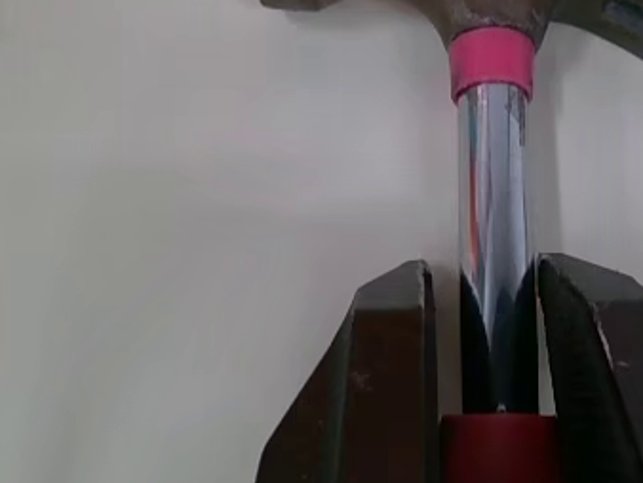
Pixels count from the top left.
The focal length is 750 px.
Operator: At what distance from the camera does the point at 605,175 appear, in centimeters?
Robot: About 10.5 centimeters from the camera.
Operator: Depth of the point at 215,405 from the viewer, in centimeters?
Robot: I'd say 9.8 centimeters.
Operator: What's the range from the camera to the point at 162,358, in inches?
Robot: 4.0 inches from the camera.
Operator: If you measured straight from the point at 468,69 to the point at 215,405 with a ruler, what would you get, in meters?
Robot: I'd say 0.056 meters.
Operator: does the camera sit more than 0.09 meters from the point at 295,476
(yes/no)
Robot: no
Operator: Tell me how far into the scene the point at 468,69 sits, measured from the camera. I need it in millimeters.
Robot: 101 millimeters.
